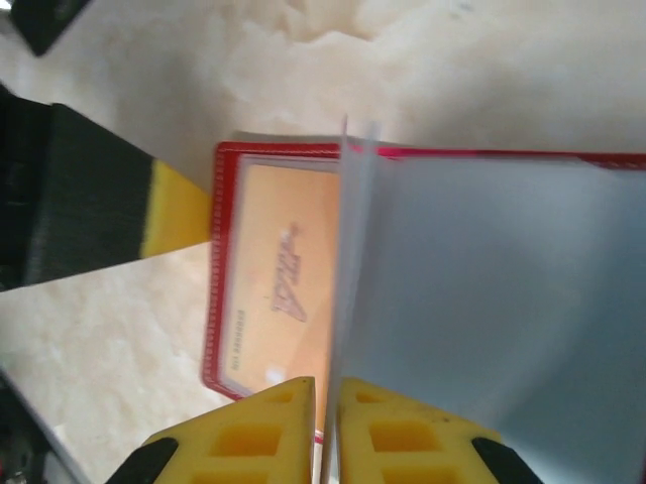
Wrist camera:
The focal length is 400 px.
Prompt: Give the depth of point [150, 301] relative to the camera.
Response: 204 millimeters.

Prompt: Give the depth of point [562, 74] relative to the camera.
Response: 101 millimeters.

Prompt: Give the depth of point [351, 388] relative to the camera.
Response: 82 millimeters.

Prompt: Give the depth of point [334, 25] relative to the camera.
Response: 138 millimeters.

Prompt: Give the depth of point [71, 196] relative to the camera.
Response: 127 millimeters.

